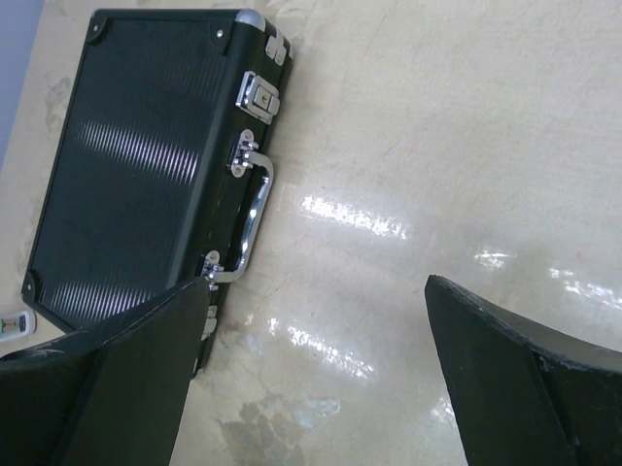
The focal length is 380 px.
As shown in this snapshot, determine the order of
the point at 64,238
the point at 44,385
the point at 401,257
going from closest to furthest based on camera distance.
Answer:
the point at 44,385 < the point at 401,257 < the point at 64,238

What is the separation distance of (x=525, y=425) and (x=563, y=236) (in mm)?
180

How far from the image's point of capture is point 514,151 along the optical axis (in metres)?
0.237

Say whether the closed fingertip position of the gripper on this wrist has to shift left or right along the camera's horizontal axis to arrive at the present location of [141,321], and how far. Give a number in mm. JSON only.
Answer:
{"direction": "left", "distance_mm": 43}

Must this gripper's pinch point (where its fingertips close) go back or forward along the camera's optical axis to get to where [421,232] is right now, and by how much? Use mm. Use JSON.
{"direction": "forward", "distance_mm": 110}

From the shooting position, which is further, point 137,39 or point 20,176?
point 20,176

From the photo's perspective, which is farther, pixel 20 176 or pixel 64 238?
pixel 20 176

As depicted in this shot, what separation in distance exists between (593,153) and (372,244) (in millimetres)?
143

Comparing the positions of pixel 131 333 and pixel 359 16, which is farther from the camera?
pixel 359 16

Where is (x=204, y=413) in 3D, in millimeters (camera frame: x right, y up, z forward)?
(-100, -152, 331)

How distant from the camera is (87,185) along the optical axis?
33.5 centimetres

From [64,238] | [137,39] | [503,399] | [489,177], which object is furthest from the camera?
[64,238]

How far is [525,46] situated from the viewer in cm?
24.0

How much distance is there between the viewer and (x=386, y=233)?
27.1 cm

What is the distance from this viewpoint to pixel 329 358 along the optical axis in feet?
0.925

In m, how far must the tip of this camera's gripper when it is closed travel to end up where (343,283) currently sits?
0.135

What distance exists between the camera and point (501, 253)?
0.773 feet

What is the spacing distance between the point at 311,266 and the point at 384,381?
98mm

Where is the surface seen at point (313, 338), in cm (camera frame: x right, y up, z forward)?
(-0.4, -7.5, 28.9)

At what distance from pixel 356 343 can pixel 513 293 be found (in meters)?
0.109

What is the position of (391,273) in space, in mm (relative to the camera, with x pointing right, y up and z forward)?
(50, -24, 267)

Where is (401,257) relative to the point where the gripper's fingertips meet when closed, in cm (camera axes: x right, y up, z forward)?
(5.9, 0.5, 11.4)

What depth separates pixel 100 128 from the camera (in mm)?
334

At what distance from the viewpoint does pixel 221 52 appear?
274mm

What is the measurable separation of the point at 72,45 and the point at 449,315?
571mm

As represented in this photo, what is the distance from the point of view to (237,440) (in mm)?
313

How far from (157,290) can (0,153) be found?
0.450 meters
